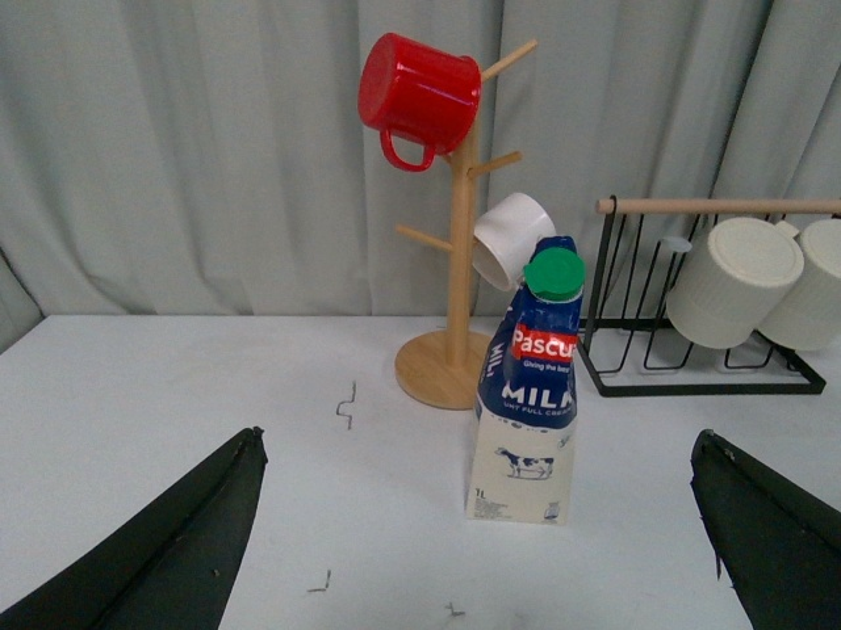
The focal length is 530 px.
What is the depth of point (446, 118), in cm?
37.6
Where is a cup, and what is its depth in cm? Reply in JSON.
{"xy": [418, 91], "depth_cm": 36.1}
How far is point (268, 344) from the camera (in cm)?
59.1
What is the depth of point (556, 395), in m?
0.30
